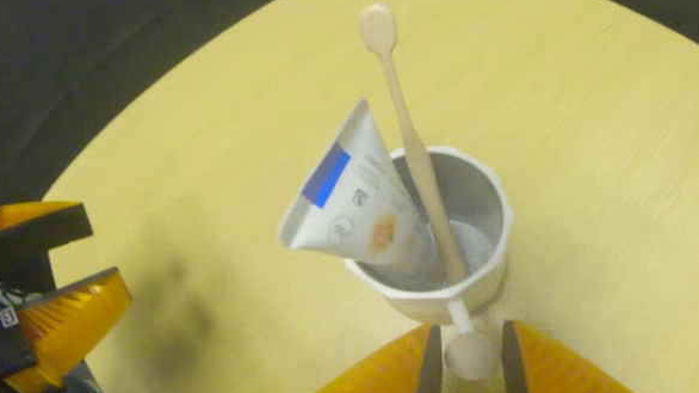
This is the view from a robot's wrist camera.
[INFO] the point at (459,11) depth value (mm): 411
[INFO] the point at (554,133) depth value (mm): 288
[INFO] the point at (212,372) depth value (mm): 270
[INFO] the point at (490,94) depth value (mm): 326
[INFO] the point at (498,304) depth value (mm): 226
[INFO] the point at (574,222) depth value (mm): 238
